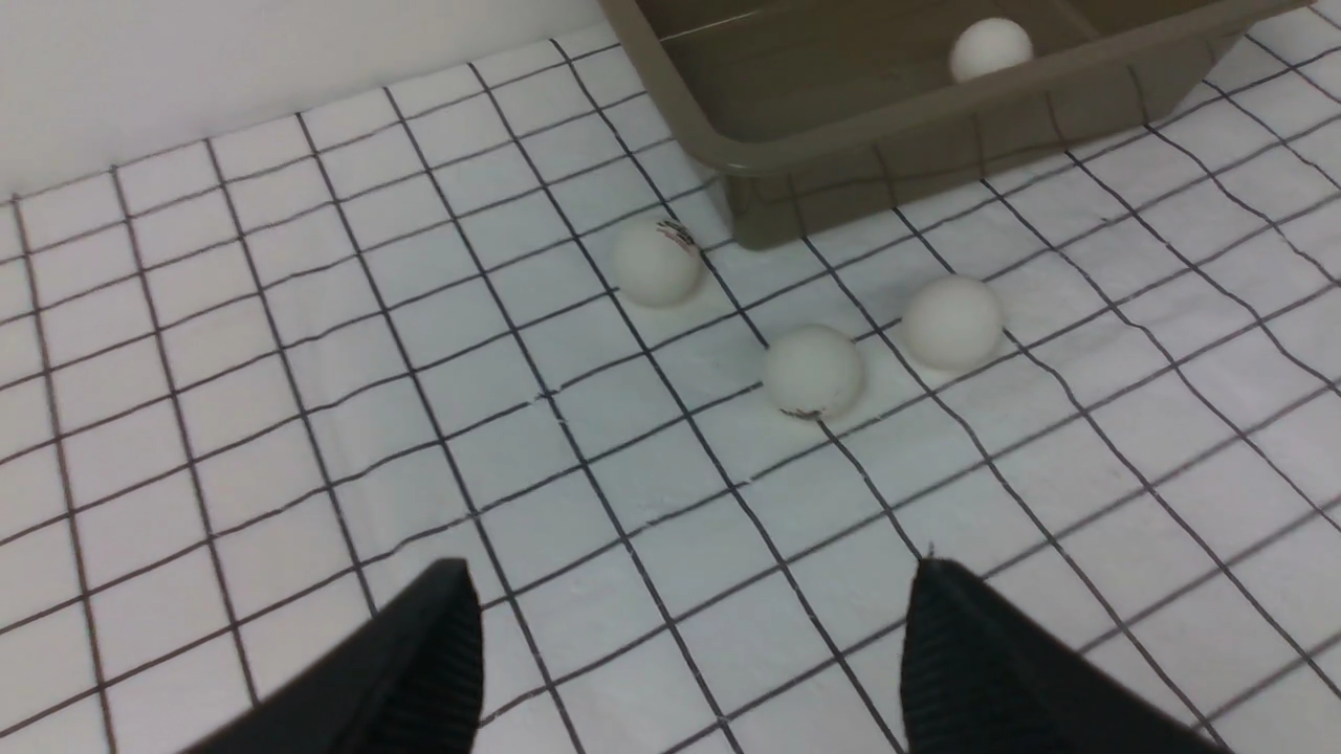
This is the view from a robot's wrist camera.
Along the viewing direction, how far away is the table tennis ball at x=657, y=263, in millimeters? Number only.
412

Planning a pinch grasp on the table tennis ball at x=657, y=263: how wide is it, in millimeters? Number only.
40

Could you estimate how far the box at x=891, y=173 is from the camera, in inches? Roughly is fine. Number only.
17

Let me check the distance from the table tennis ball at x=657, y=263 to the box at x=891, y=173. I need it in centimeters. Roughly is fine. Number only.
11

